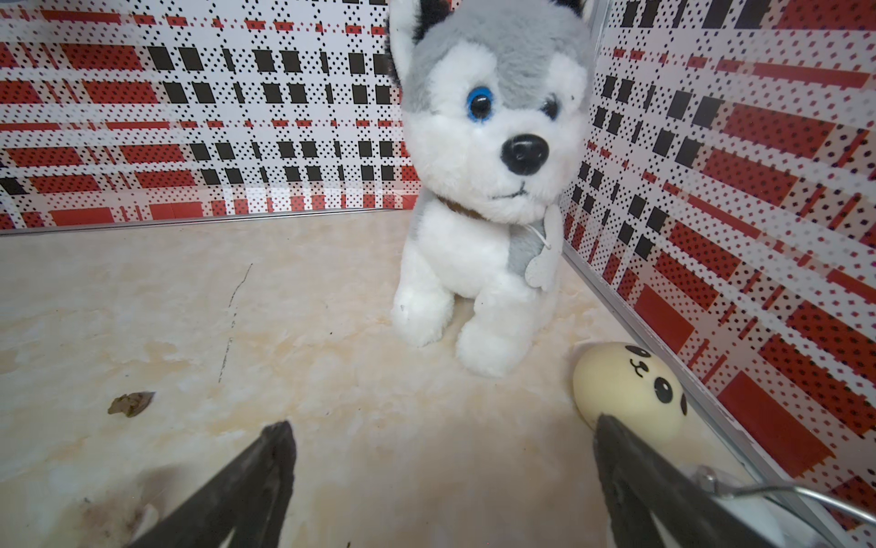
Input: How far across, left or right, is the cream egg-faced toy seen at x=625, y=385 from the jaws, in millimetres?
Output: 117 millimetres to the right
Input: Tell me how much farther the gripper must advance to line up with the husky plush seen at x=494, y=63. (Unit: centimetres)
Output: 11.0 centimetres
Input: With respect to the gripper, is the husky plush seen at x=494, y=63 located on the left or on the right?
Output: right
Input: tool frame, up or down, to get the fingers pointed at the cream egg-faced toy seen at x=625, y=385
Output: down
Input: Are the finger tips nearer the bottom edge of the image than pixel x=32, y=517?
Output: no
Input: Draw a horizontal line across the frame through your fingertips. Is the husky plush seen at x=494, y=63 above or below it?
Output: above
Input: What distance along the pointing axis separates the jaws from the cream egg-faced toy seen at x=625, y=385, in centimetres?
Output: 8.3 centimetres
